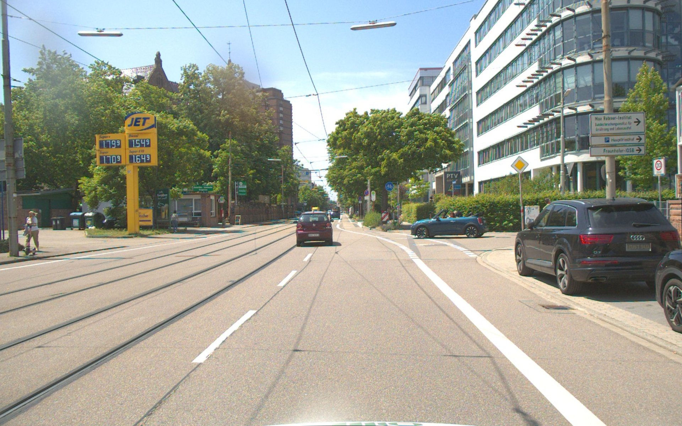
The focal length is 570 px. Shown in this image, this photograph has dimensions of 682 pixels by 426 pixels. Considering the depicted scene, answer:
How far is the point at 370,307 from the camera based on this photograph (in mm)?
9545

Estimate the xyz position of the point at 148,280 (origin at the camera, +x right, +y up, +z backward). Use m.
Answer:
(-4.79, -1.63, -13.84)

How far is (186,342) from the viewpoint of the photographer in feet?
22.9

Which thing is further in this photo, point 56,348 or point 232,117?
point 232,117

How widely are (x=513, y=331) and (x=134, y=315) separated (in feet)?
18.7

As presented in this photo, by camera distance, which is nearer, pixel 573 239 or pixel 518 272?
pixel 573 239

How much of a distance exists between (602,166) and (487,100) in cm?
1581

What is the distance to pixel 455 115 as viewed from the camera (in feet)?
235

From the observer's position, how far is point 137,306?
32.3 feet

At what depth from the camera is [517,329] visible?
25.6ft

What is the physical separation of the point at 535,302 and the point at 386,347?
4.44 metres

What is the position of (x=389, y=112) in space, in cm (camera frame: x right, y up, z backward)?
(342, 746, -4630)

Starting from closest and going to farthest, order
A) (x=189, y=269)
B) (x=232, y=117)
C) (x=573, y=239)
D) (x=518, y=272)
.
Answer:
(x=573, y=239)
(x=518, y=272)
(x=189, y=269)
(x=232, y=117)

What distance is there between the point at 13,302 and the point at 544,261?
10.6 m

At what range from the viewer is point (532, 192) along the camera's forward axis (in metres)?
35.3

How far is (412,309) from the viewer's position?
938cm

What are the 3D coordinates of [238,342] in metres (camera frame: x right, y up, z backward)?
(-1.29, -1.52, -6.87)

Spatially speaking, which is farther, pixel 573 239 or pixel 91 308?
pixel 573 239

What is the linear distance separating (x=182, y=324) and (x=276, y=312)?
148 cm

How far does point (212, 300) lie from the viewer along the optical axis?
10.5 metres

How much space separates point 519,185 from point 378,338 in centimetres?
3415

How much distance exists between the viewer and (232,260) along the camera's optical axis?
1942 cm

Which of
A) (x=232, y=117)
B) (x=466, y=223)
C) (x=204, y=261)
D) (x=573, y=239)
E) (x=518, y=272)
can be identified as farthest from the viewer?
(x=232, y=117)
